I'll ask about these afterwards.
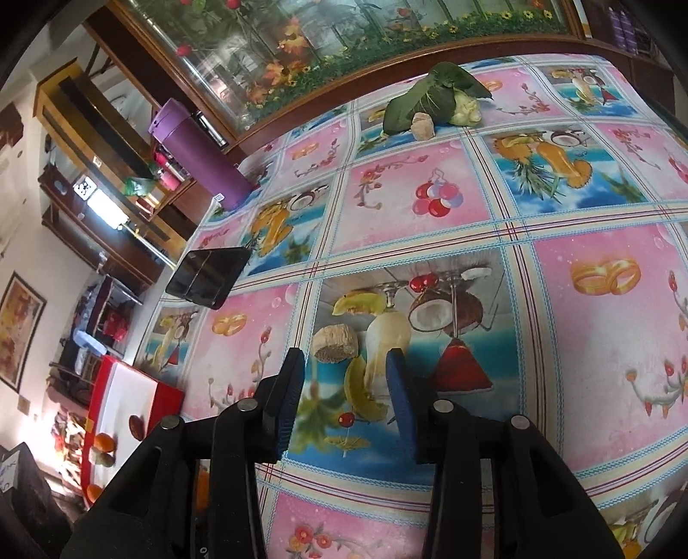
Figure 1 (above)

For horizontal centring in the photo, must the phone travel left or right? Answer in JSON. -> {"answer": "right"}
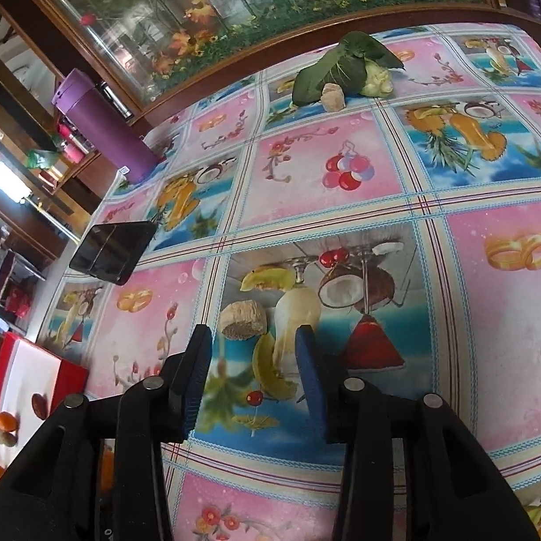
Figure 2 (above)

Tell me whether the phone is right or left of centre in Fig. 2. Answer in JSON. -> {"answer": "left"}
